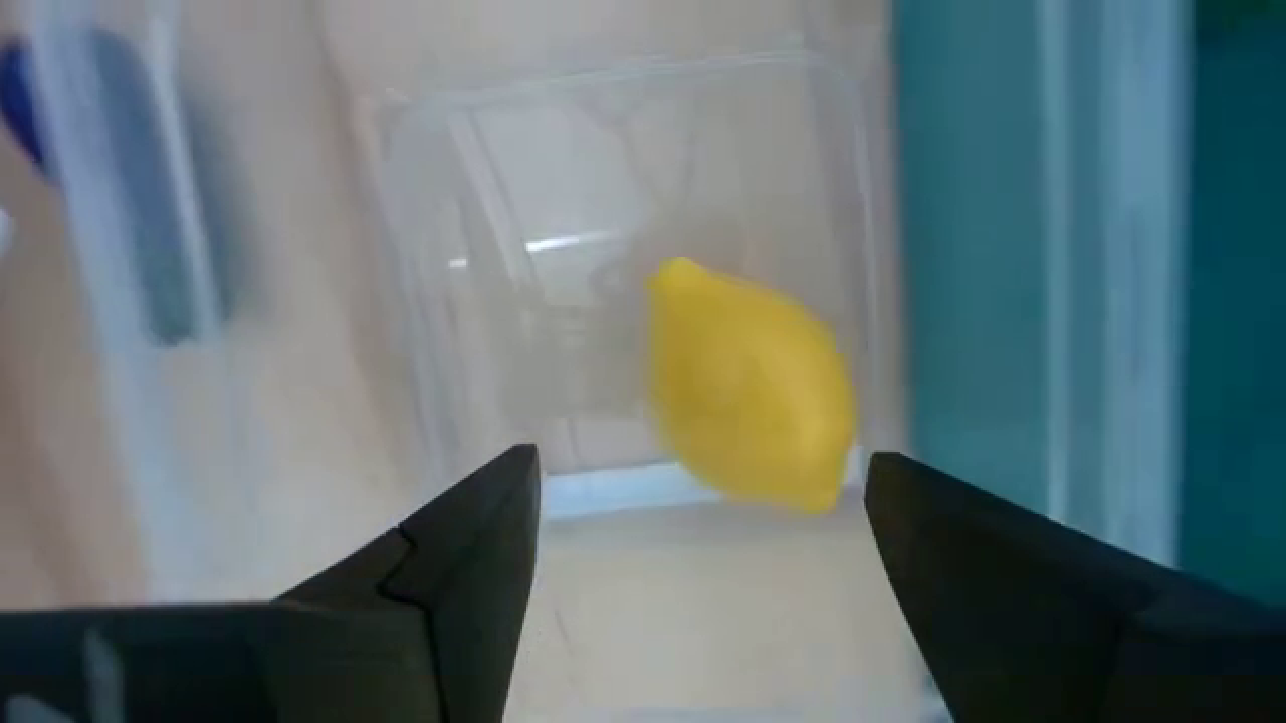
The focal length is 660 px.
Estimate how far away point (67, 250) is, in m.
0.184
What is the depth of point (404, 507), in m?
0.188
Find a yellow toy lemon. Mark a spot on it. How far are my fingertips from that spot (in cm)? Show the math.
Where the fingertips would meet: pixel (700, 477), depth ≈ 10.9 cm
Yellow toy lemon: pixel (752, 388), depth ≈ 14.0 cm
Ahead = object depth - fingertip depth = 14.0 - 10.9 = 3.1 cm
Right of the fingertips ≈ 1.4 cm
Down from the fingertips ≈ -1.4 cm
Distance = sqrt(ahead^2 + right^2 + down^2) = sqrt(3.1^2 + 1.4^2 + (-1.4)^2) = 3.7 cm
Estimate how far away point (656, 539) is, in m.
0.182
